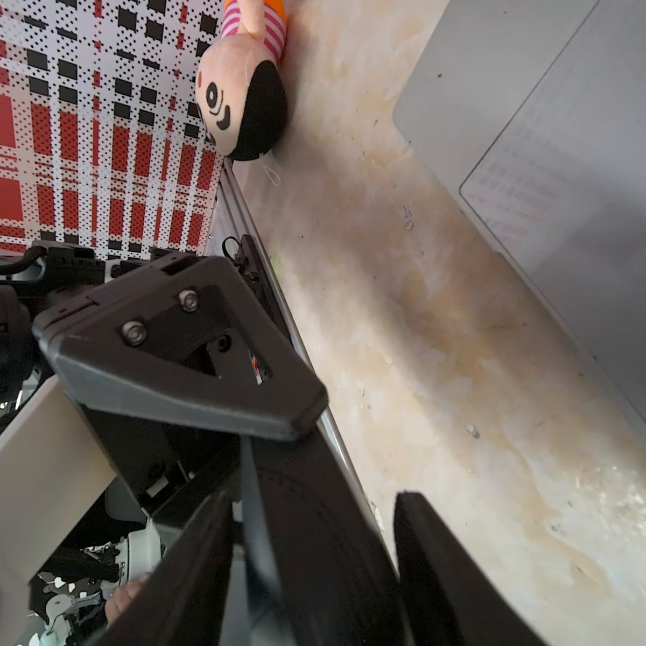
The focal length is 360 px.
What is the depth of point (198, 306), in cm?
12.5
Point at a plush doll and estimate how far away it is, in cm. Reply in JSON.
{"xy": [242, 99], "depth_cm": 36.2}
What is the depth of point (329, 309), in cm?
31.6
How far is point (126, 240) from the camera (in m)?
0.677
